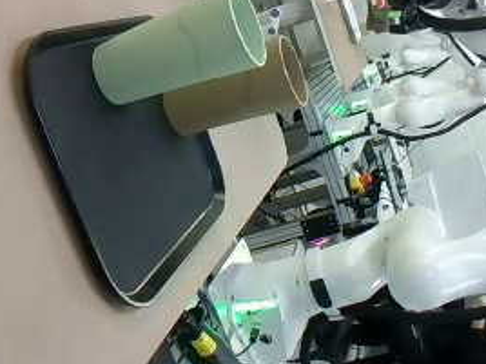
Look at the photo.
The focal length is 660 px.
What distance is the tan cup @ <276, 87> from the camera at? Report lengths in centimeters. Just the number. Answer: 71.6
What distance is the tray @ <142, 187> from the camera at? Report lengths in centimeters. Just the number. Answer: 66.4
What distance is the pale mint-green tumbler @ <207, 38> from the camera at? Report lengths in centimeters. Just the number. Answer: 58.2
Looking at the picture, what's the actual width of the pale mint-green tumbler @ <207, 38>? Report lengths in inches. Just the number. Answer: 2.8
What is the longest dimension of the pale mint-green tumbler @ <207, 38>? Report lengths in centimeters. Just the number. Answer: 17.3
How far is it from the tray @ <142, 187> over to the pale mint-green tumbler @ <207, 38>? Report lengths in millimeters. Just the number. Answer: 177
